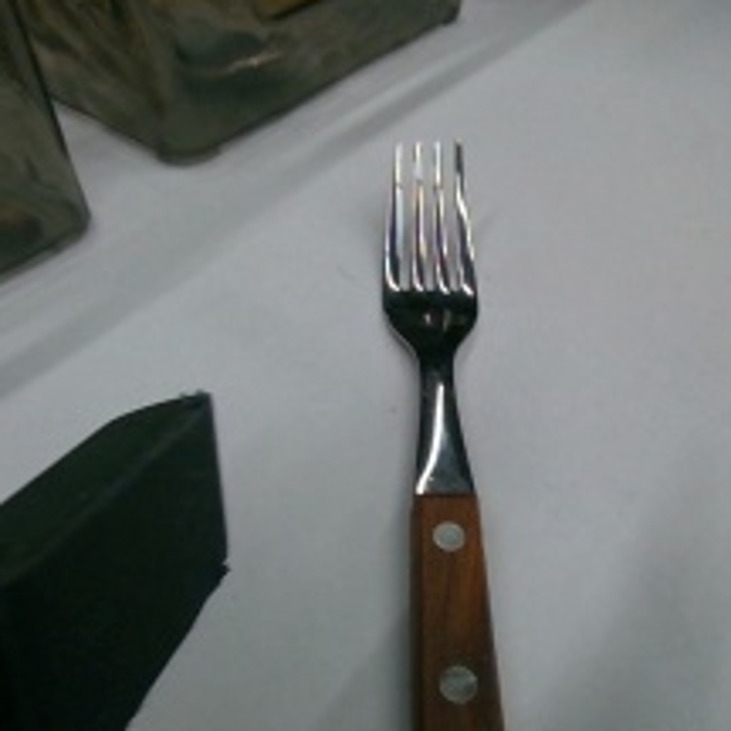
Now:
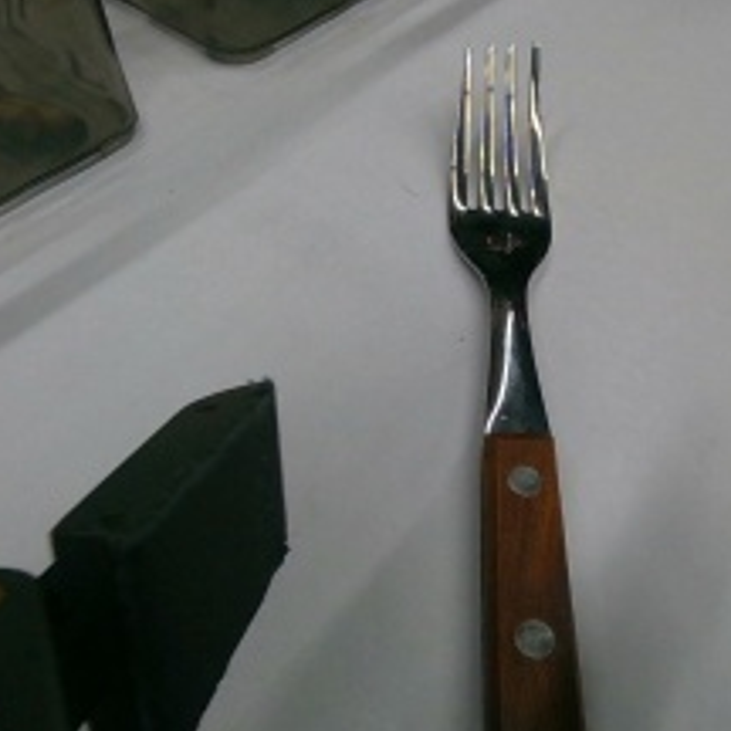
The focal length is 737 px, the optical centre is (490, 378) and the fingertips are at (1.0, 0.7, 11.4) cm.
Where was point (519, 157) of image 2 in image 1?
[448, 241]
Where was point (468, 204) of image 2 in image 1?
[401, 286]
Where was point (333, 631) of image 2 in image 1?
[267, 688]
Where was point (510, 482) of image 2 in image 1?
[435, 538]
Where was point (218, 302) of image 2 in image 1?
[163, 383]
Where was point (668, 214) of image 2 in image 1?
[587, 288]
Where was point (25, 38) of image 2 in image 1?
out of view
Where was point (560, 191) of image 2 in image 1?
[487, 270]
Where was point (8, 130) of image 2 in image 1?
out of view
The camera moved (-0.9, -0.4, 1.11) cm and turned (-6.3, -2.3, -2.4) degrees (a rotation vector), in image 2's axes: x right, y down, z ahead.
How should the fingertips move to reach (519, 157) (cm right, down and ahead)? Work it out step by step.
In image 1: (448, 241)
Lens distortion: small
With the camera's turn undone = (448, 241) rotated by (6.3, 2.3, 2.4) degrees = (485, 154)
Parallax in x = 485 - 519 = -34 px
Pixels from centre = 485 - 490 = -5 px
Depth = (focal length · move right - pixels from centre · move ahead) / parallax = (737 · (-0.9) - (-5) · 1.11) / (-34) = (-663.3 - (-5.55)) / (-34) = -657.75 / (-34) = 19.3 cm
Right of the camera = (x - centre x) · depth / focal length = (519 - 490) · 19.3 / 737 = 0.8 cm
Down from the camera = (y - centre y) · depth / focal length = (157 - 378) · 19.3 / 737 = -5.8 cm
Offset = (right, down, depth) - fingertips = (0.8, -5.8, 19.3) - (1.0, 0.7, 11.4) = (-0.2, -6.5, 7.9) cm
If I closed now, would that point be between the fingertips? no
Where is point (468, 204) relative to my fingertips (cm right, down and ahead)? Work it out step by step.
In image 1: (401, 286)
Lens distortion: small
With the camera's turn undone = (401, 286) rotated by (6.3, 2.3, 2.4) degrees = (435, 200)
Parallax in x = 435 - 468 = -33 px
Pixels from centre = 435 - 490 = -55 px
Depth = (focal length · move right - pixels from centre · move ahead) / parallax = (737 · (-0.9) - (-55) · 1.11) / (-33) = (-663.3 - (-61.05)) / (-33) = -602.25 / (-33) = 18.2 cm
Right of the camera = (x - centre x) · depth / focal length = (468 - 490) · 18.2 / 737 = -0.5 cm
Down from the camera = (y - centre y) · depth / focal length = (204 - 378) · 18.2 / 737 = -4.3 cm
Offset = (right, down, depth) - fingertips = (-0.5, -4.3, 18.2) - (1.0, 0.7, 11.4) = (-1.5, -5.0, 6.8) cm
If I closed now, would that point be between the fingertips? no
